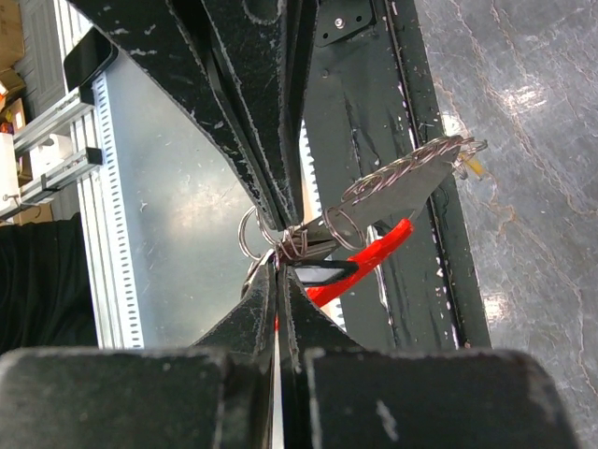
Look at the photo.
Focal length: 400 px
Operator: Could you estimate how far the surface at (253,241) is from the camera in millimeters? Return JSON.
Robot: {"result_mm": 509}
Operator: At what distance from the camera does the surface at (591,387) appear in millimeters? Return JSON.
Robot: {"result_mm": 335}
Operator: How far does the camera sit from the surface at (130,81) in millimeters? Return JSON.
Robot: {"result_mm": 630}
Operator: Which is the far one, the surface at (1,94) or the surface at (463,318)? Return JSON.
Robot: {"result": "surface at (1,94)"}
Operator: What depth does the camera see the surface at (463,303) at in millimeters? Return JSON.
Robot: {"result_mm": 390}
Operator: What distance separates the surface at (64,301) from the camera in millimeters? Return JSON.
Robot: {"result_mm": 881}
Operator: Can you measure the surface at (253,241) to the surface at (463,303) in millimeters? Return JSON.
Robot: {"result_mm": 251}
